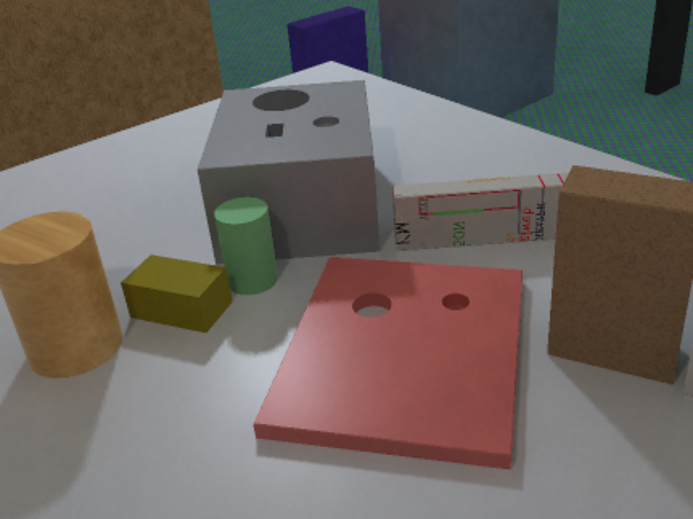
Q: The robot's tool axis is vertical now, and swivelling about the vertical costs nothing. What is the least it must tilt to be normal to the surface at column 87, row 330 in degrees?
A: 90°
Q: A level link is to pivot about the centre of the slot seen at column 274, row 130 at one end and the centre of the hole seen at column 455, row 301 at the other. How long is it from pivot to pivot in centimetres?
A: 16 cm
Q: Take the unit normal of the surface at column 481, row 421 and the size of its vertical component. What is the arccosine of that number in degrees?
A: 0°
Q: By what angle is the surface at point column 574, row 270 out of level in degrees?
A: 90°
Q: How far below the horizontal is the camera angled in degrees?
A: 34°
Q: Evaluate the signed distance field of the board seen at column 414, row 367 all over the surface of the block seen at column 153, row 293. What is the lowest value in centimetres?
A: 5 cm
